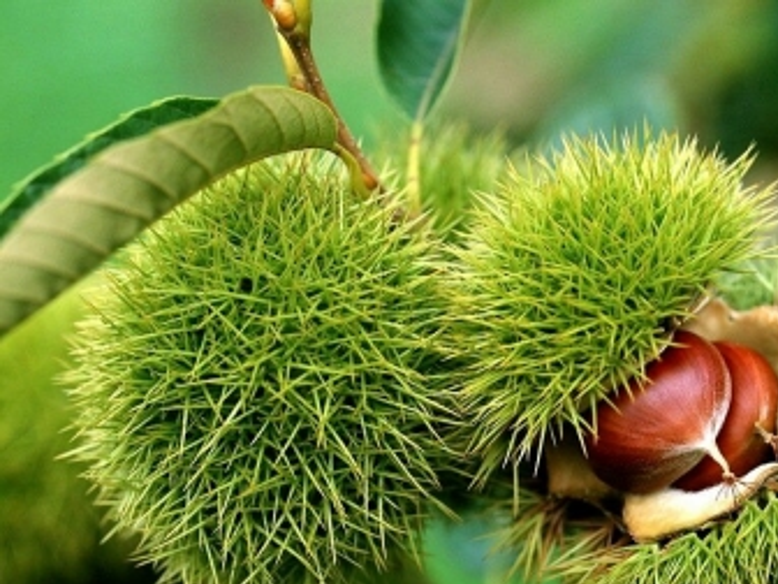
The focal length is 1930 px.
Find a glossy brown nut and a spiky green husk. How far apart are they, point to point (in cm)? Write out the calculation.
Glossy brown nut: pixel (663, 418), depth ≈ 32.1 cm
Spiky green husk: pixel (267, 392), depth ≈ 31.1 cm
Difference across the image ≈ 6.5 cm
Depth difference = 32.1 − 31.1 = 1.0 cm
Total distance = √(difference across the image² + depth difference²) = √(6.5² + 1.0²) = 6.6 cm
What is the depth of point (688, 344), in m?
0.328
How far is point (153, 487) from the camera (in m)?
0.319
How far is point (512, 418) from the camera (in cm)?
32.1
